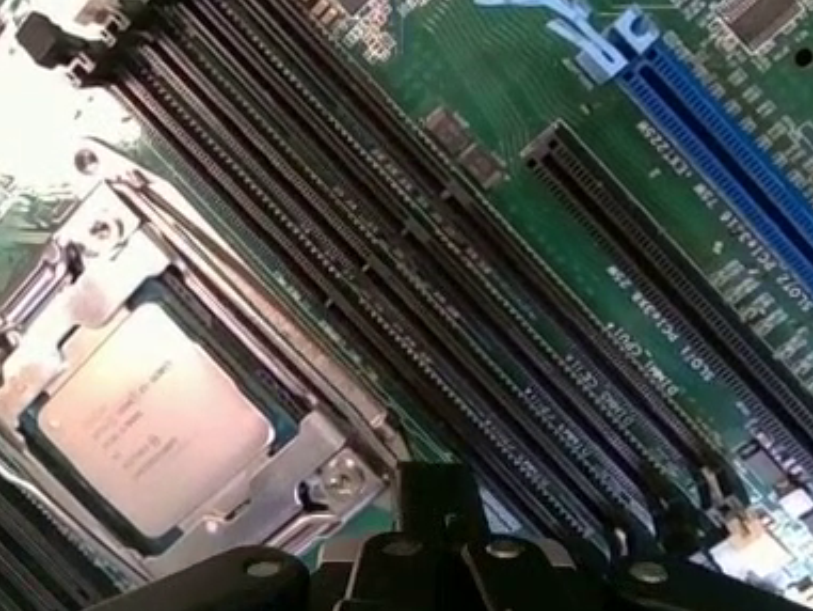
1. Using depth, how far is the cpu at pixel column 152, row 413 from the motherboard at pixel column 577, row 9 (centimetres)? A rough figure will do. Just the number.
11
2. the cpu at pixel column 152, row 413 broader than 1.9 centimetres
yes
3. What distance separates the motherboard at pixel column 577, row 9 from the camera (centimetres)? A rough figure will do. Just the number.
13
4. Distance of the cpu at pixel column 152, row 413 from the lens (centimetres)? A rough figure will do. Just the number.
17
